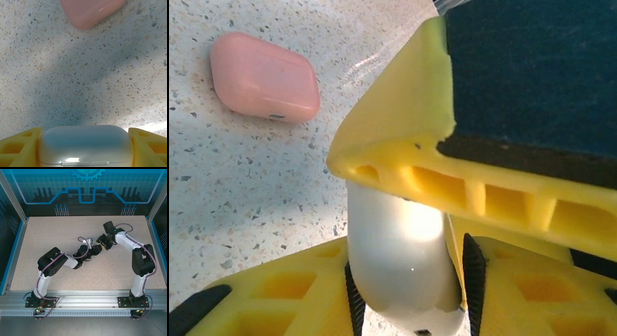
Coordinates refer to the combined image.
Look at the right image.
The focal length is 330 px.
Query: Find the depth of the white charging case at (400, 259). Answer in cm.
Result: 6.2 centimeters from the camera.
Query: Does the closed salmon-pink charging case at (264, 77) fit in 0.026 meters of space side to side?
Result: No.
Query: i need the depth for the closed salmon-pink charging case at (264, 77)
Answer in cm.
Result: 16.6 centimeters.
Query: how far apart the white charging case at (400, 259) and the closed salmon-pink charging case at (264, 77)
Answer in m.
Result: Best guess: 0.137 meters.
